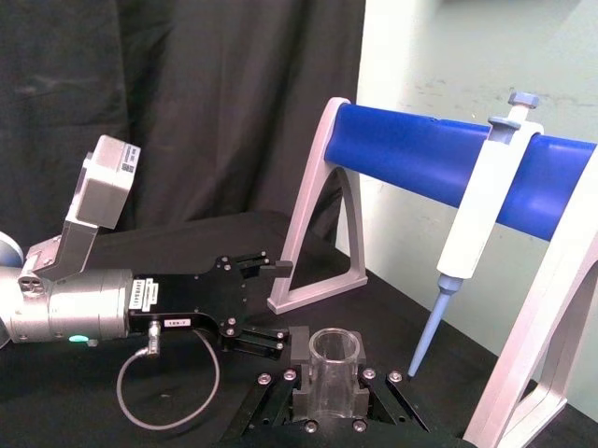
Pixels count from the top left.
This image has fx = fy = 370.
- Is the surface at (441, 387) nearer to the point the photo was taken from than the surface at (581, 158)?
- no
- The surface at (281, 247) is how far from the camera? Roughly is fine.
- about 680 millimetres
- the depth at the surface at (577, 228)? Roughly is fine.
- about 232 millimetres
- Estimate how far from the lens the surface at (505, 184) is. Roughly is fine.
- about 259 millimetres
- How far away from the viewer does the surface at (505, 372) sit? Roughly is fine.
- about 265 millimetres
